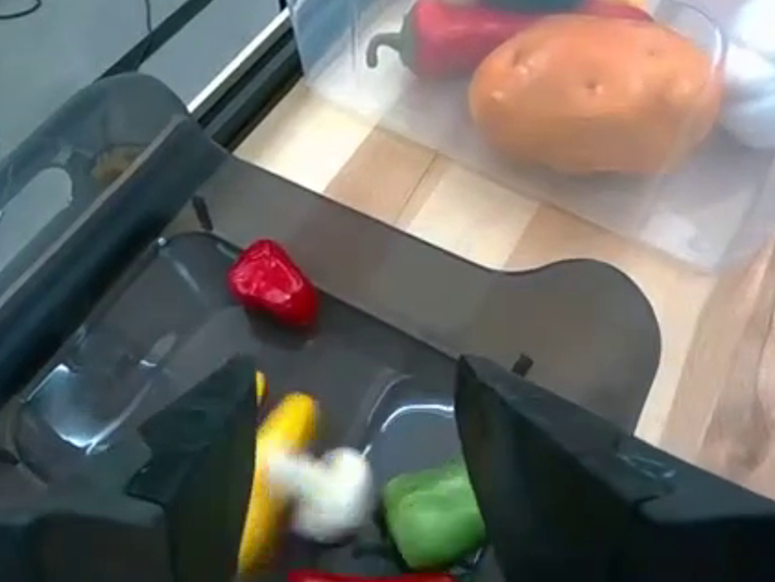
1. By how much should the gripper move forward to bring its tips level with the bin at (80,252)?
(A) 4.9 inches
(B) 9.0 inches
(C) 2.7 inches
(A) 4.9 inches
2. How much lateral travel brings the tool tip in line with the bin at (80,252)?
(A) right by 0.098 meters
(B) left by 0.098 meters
(B) left by 0.098 meters
